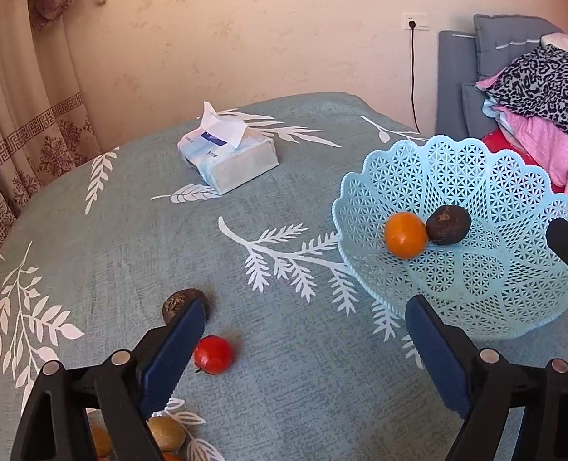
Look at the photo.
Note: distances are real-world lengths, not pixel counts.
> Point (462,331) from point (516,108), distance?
1.413 metres
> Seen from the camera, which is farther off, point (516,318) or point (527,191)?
point (527,191)
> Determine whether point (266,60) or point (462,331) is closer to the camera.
point (462,331)
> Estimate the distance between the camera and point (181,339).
0.089 metres
